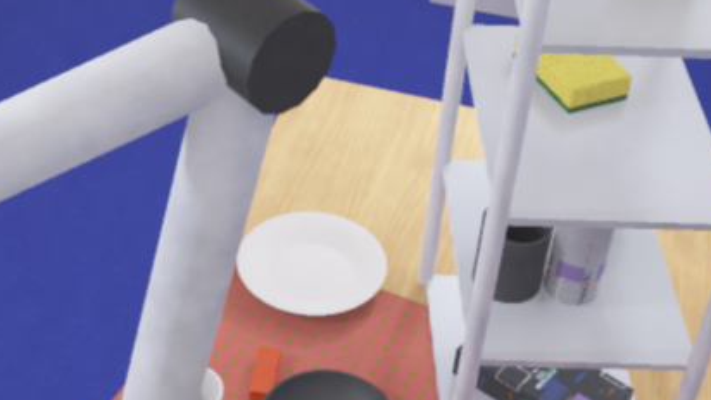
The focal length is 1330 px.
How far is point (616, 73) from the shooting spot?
4.048 ft

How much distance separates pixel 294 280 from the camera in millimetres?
1536

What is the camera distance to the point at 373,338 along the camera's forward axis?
1.480 m

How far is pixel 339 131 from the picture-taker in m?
1.762

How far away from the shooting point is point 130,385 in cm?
101.6

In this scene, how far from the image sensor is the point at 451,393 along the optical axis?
4.647 ft

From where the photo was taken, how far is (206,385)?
4.250 ft

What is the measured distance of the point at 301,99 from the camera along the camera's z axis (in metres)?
0.892
